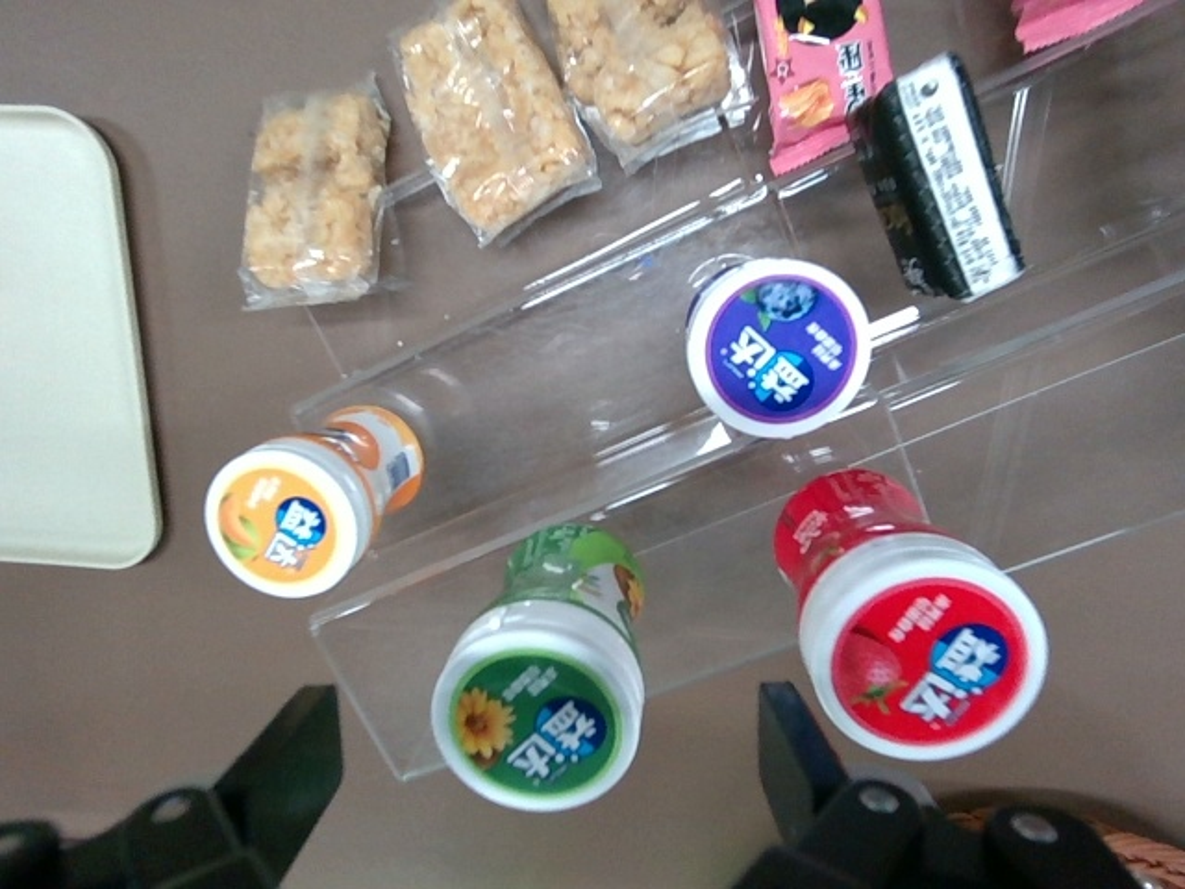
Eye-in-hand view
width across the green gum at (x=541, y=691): 5 cm
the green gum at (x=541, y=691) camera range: 18 cm
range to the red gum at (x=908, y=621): 17 cm
